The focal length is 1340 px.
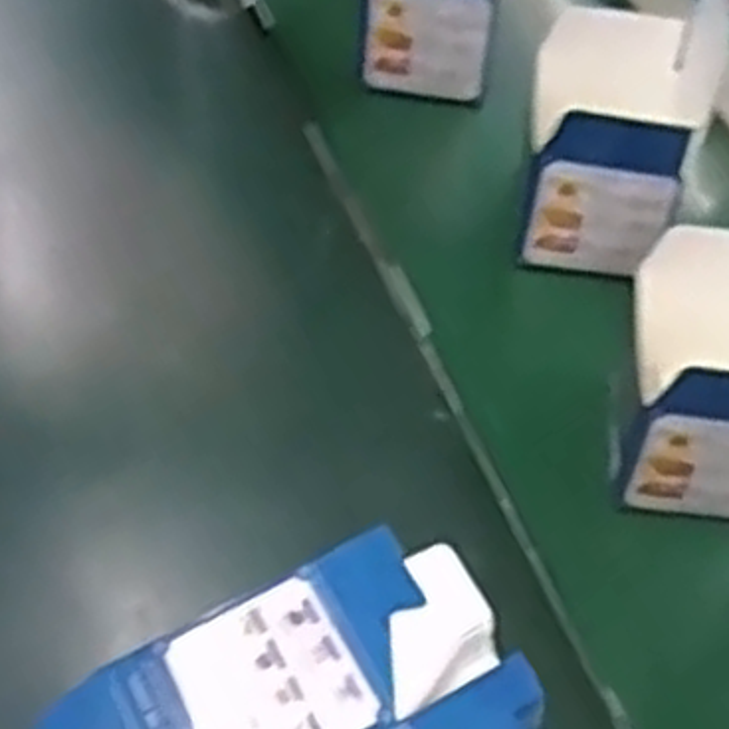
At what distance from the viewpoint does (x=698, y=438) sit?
0.620 m

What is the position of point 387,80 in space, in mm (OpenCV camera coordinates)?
(14, -174, 812)

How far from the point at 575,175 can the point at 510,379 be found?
14.2 cm

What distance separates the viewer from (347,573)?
582 mm

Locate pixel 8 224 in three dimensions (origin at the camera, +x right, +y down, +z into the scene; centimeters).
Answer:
(-19.8, -7.9, 76.3)

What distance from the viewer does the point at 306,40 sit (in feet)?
3.234

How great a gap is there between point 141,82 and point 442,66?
202 mm

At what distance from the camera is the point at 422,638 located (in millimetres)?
568

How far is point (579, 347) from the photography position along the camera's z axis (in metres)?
0.758

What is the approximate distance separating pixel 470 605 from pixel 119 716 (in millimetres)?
148

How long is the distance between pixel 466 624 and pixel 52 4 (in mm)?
531

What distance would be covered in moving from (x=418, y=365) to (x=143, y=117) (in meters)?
0.265

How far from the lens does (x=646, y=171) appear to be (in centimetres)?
67.7

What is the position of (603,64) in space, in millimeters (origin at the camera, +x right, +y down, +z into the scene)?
(126, -158, 691)

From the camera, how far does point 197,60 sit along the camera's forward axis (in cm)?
86.1

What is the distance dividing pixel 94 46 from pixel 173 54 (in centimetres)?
5.2

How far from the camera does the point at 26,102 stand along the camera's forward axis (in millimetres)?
851

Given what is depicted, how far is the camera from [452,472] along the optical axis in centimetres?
68.7
